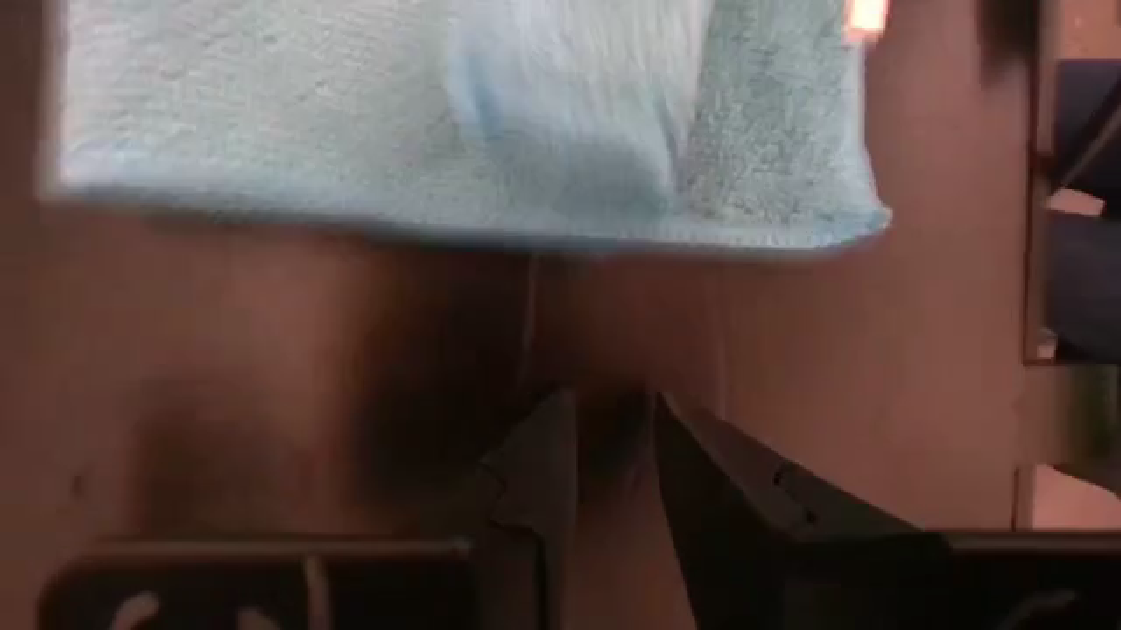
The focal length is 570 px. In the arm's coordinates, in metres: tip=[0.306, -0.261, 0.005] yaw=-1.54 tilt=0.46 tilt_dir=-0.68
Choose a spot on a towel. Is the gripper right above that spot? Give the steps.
Towel: at (458, 105)
Going straight down, the gripper lands at: (612, 417)
Error right in the picture ≈ -0.030 m
Error up in the picture ≈ 0.057 m
Picture right, in the arm's axes = (cos(yaw), sin(yaw)) = (cos(-1.54), sin(-1.54)) = (0.031, -1.000)
Picture up, in the arm's axes = (-sin(yaw), cos(yaw)) = (1.000, 0.031)
Move = error right * picture right + error up * picture up = -0.030 * (0.031, -1.000) + 0.057 * (1.000, 0.031) = (0.056, 0.032) m
Goal = tip + move = (0.306, -0.261) + (0.056, 0.032) = (0.362, -0.229) m
Distance to move = sqrt(0.056^2 + 0.032^2) = 0.064 m
Lined up (within 0.02 m)? 0.064 >= 0.02, so no
